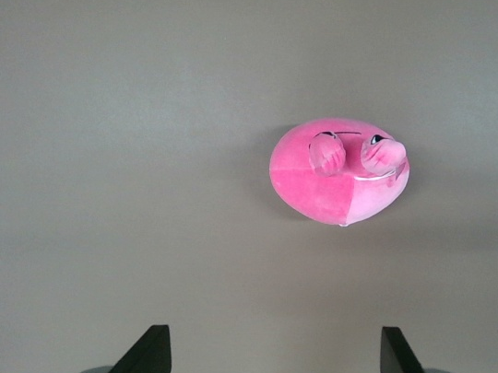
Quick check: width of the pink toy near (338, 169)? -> roughly 18.1 centimeters
